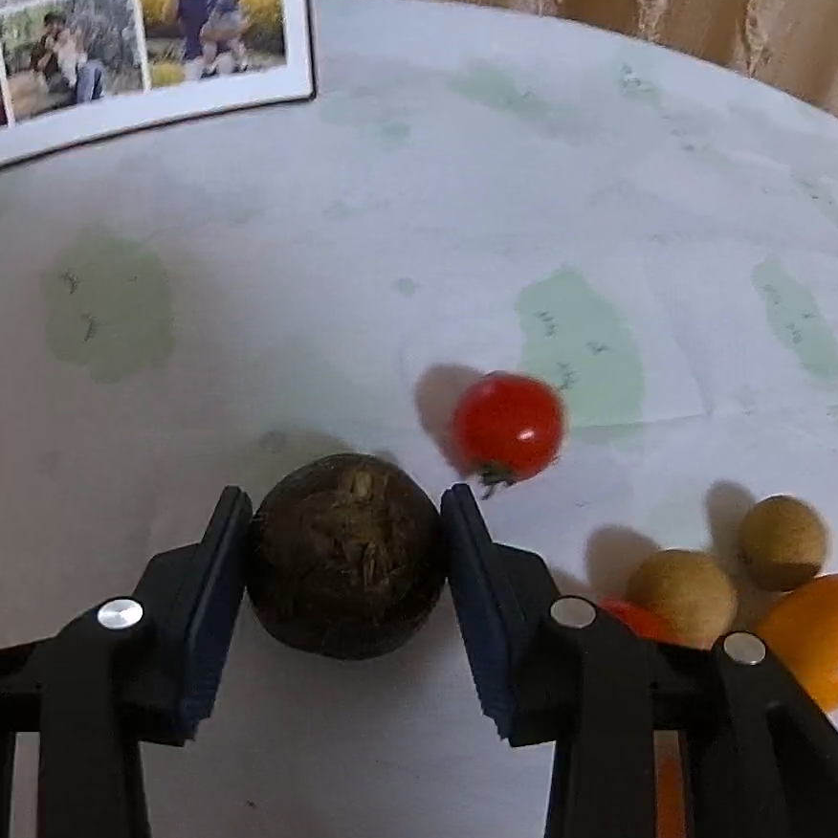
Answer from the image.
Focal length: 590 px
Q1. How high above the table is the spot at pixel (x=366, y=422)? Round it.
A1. 0 centimetres

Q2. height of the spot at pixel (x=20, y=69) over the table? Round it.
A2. 4 centimetres

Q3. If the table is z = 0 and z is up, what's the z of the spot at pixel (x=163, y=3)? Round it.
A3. 6 centimetres

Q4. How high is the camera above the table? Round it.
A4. 13 centimetres

